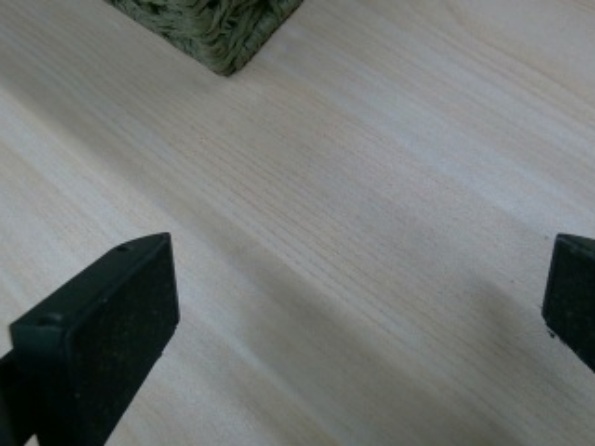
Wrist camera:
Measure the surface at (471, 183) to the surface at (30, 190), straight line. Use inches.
6.2in.
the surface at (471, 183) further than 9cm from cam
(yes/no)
Yes.
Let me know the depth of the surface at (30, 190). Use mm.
156mm.
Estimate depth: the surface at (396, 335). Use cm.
11.9cm.
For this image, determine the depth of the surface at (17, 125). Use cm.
16.5cm.
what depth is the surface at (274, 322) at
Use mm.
126mm.
